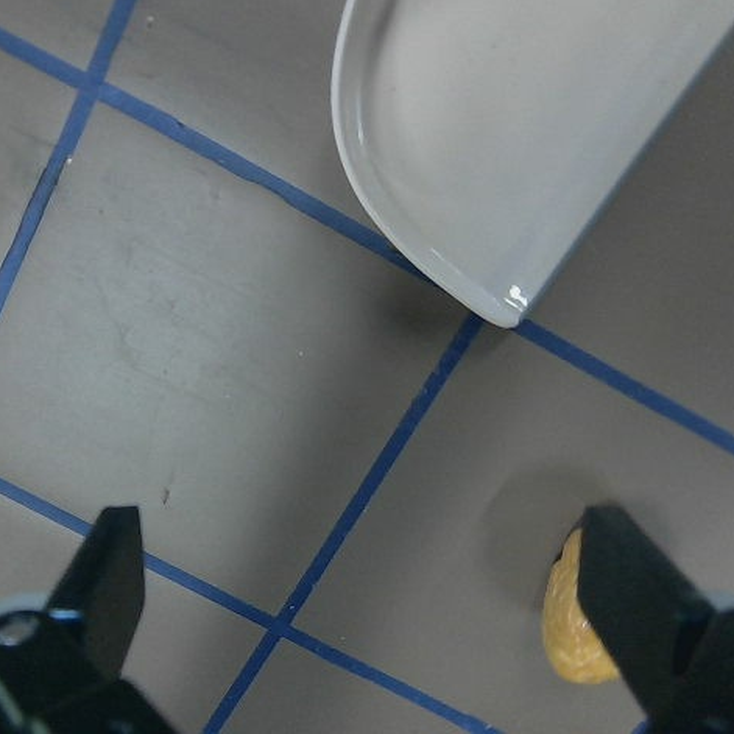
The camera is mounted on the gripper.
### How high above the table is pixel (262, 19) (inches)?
Its height is 0.0 inches.

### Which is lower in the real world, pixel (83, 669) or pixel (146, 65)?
Pixel (146, 65) is lower.

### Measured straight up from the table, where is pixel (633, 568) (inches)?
Its height is 11.5 inches.

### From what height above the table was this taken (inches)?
The camera is at 15.9 inches.

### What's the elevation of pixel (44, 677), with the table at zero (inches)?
Its height is 12.8 inches.

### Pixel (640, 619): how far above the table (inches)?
It's 11.7 inches up.

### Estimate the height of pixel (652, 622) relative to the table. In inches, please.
It's 11.8 inches up.

